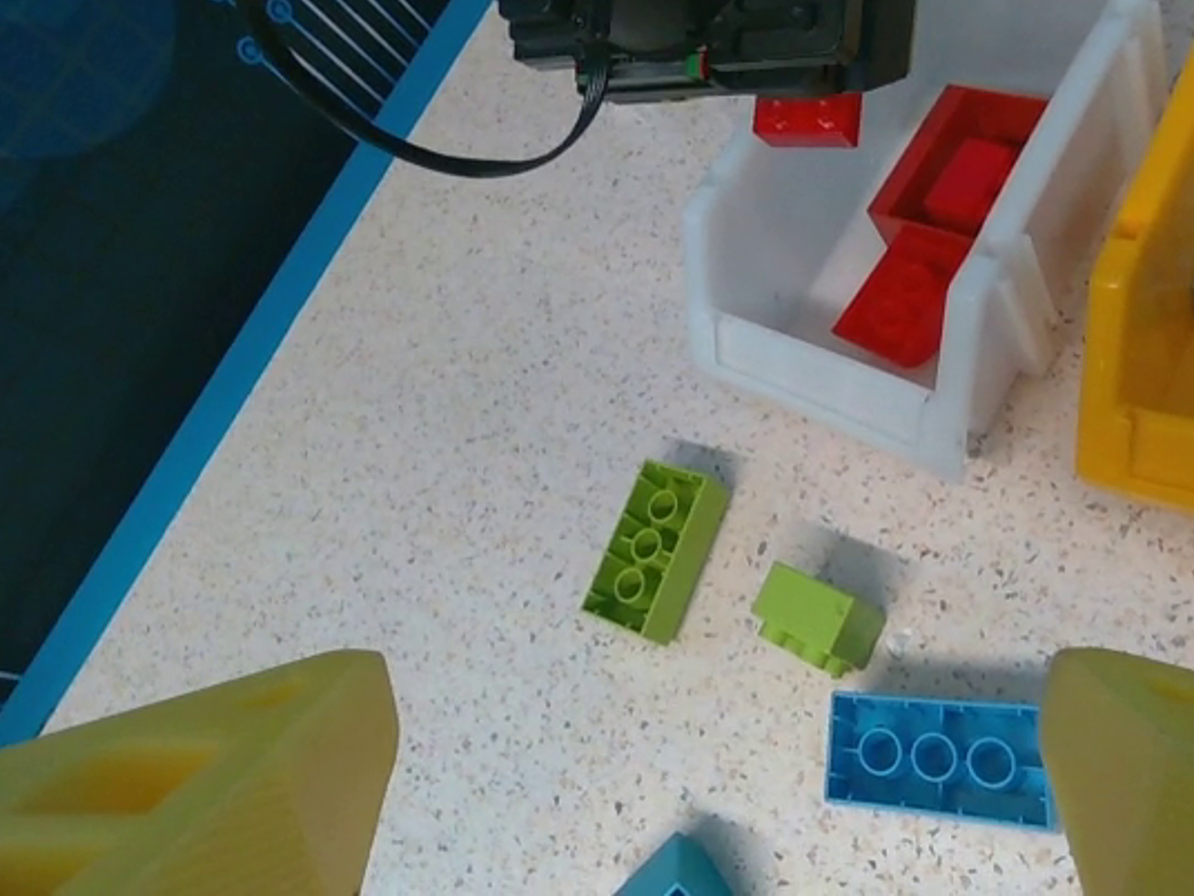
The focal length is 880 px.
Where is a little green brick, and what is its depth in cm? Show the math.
Location: (818, 614)
Opposite edges: (761, 593), (872, 649)
Apparent size = sqrt((872 - 761)^2 + (649 - 593)^2) = 124 px
Physical size: about 4.1 cm
Depth = focal length * physical size / apparent size = 880 * 4.1 / 124 = 29.1 cm
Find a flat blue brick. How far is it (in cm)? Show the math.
Location: (934, 756)
Opposite edges: (940, 814), (948, 701)
Apparent size = sqrt((948 - 940)^2 + (814 - 701)^2) = 113 px
Physical size: about 3.0 cm
Depth = focal length * physical size / apparent size = 880 * 3.0 / 113 = 23.4 cm
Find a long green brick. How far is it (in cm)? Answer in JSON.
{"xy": [653, 547], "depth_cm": 33.8}
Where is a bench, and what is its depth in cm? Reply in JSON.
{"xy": [502, 384], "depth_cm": 44.4}
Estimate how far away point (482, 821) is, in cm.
33.4
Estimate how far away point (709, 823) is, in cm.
29.2
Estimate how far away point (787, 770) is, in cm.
28.8
